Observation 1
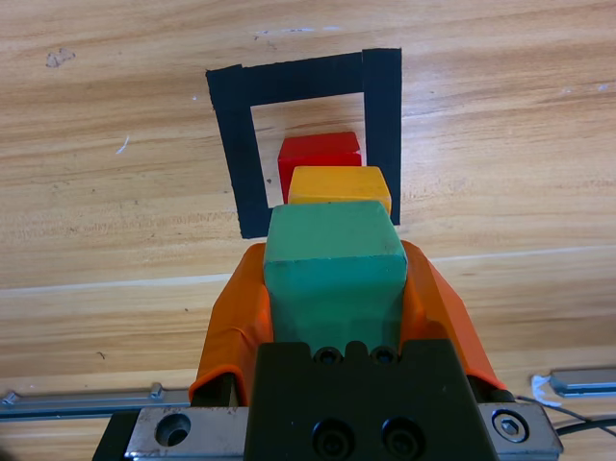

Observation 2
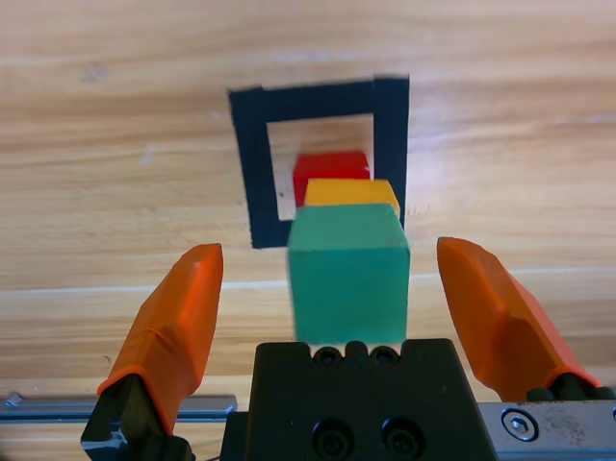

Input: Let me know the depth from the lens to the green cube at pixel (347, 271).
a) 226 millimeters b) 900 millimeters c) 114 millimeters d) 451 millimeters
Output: c) 114 millimeters
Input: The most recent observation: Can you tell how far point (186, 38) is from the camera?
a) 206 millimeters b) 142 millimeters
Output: a) 206 millimeters
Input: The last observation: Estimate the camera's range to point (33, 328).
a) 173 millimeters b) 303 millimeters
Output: b) 303 millimeters
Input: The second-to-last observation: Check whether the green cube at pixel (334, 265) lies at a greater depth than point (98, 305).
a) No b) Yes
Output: a) No
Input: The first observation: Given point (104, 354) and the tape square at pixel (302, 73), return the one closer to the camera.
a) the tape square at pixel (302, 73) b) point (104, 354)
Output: a) the tape square at pixel (302, 73)
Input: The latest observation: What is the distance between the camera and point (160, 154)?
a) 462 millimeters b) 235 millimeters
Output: b) 235 millimeters
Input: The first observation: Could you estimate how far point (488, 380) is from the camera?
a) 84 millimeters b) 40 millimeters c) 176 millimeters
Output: a) 84 millimeters
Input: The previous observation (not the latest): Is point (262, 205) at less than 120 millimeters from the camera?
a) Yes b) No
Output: b) No
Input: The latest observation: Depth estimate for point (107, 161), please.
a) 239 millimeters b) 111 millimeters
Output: a) 239 millimeters
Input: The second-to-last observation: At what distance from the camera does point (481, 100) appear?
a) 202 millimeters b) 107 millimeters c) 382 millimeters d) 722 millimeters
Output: a) 202 millimeters
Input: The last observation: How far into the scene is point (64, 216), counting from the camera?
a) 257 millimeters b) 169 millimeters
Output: a) 257 millimeters
